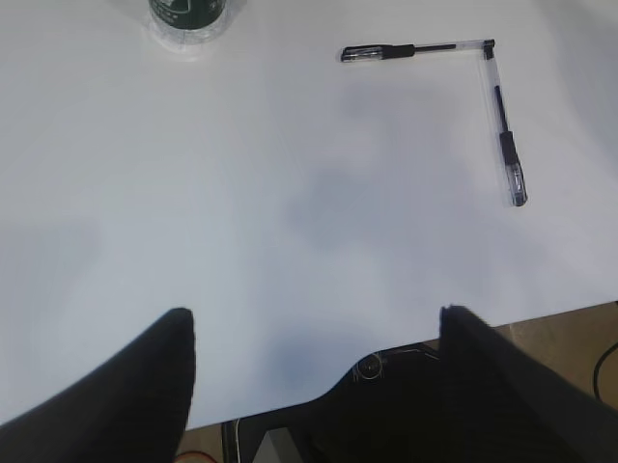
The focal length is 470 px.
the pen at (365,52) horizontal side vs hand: right
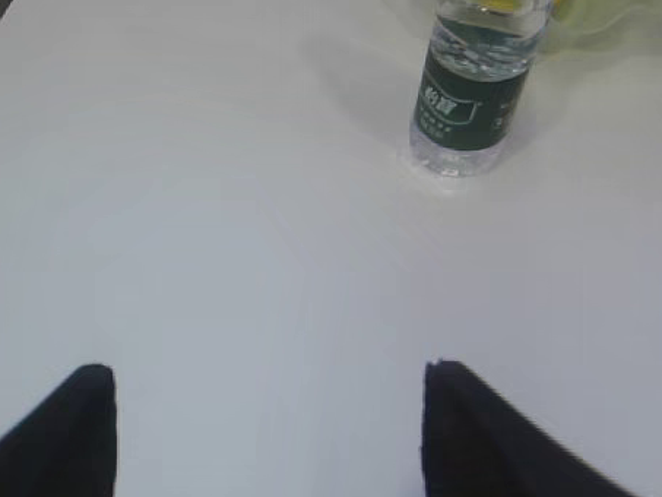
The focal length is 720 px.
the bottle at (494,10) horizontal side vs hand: right
